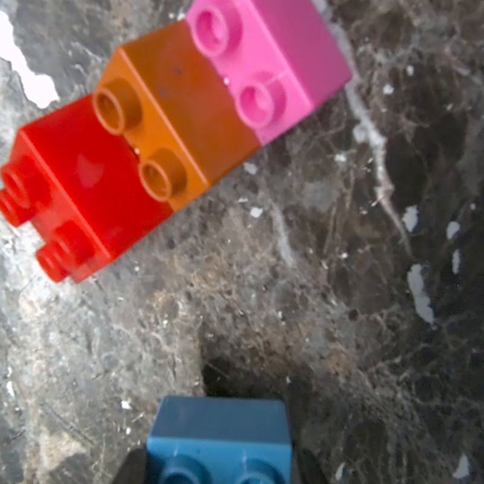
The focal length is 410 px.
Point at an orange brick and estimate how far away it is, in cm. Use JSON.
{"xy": [163, 102], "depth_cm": 8.1}
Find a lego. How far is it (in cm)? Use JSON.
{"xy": [259, 29], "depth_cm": 7.9}
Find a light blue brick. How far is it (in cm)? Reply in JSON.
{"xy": [219, 443], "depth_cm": 8.8}
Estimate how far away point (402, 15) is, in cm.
11.1
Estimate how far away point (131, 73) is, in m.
0.080
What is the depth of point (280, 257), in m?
0.122
